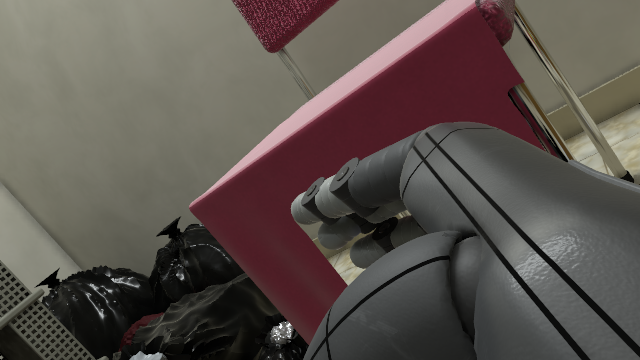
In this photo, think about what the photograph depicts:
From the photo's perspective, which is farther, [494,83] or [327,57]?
[327,57]

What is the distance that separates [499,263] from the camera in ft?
0.224

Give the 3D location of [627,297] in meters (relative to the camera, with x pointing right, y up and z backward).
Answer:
(0.033, -0.012, -0.054)

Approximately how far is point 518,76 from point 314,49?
94.6 cm

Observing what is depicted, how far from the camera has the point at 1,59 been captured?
175.4cm

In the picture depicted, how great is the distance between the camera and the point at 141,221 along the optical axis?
188.8 cm

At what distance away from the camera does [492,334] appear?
2.57 inches

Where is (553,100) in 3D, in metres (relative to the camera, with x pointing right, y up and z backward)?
(0.561, 0.191, -1.230)

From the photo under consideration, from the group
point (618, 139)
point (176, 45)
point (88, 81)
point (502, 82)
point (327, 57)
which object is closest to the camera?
point (502, 82)

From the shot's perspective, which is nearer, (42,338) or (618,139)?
(618,139)

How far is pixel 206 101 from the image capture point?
155.7cm

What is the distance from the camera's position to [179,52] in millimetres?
1510

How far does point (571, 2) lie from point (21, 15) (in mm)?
1601

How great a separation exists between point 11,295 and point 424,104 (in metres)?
1.251

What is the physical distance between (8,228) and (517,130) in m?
2.066

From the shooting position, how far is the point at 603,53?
115.0cm

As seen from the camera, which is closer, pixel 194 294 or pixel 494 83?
pixel 494 83

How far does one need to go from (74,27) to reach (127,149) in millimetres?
416

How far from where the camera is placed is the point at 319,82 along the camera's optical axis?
4.617 feet

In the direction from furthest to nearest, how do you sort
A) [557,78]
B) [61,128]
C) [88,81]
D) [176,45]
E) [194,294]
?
[61,128], [88,81], [176,45], [194,294], [557,78]

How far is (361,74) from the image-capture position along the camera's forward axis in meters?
0.676

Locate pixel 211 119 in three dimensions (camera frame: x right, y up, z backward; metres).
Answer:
(-0.335, 0.187, -1.580)

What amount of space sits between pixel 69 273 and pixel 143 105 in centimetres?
89.4
